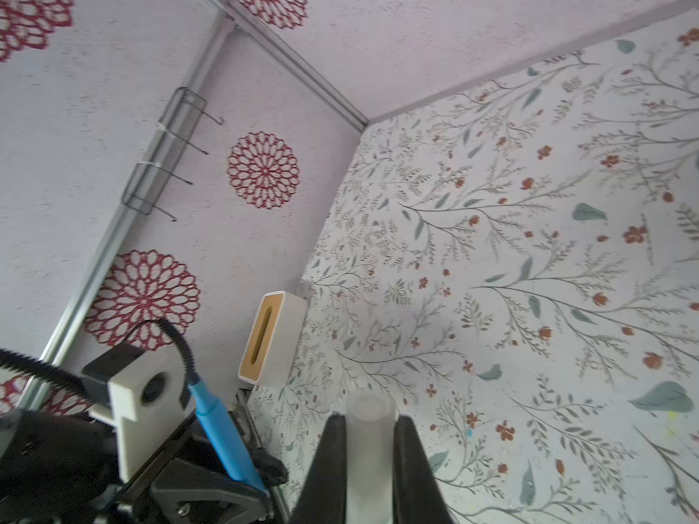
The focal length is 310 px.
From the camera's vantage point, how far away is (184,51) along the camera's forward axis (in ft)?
2.126

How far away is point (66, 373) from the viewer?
22.6 centimetres

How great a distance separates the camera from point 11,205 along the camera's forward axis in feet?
1.861

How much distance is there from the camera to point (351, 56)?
64.0cm

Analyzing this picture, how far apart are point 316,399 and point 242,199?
46.2 centimetres

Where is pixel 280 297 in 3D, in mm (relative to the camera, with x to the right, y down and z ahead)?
(-143, 69, 660)

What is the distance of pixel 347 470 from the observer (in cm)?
7.4

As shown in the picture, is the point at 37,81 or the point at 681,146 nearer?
the point at 681,146

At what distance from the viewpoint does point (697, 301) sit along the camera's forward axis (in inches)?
8.04

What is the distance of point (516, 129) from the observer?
15.47 inches

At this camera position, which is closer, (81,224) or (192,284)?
(81,224)

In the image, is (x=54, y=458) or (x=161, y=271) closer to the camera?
(x=54, y=458)

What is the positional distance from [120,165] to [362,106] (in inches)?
21.40

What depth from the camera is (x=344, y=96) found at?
78.9 cm

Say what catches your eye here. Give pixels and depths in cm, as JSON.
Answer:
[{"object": "frosted pen cap", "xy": [370, 460], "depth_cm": 7.4}]

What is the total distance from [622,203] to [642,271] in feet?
0.214

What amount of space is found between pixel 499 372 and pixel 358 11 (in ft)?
1.904

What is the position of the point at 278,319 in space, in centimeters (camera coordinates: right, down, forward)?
(-14.1, 10.9, 63.3)
